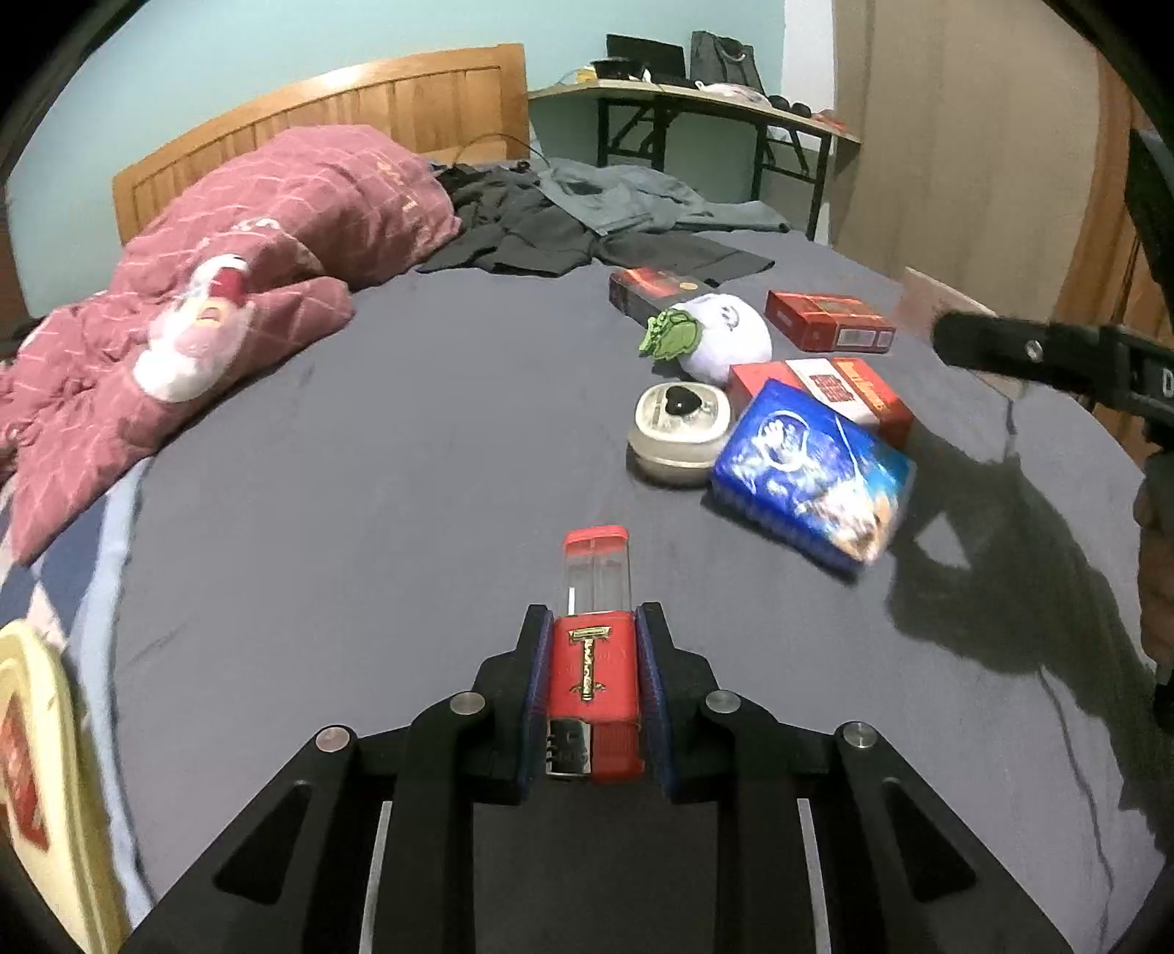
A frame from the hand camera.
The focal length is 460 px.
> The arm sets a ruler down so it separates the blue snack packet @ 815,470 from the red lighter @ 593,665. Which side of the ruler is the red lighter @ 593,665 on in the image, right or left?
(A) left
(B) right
A
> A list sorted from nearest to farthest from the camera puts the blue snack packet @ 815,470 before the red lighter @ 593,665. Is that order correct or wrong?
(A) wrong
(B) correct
A
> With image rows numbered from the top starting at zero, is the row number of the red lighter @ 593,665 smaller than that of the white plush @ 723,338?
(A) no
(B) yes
A
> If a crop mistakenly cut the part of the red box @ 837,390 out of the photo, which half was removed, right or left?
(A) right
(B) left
A
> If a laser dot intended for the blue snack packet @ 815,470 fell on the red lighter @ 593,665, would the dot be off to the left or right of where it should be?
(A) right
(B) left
B
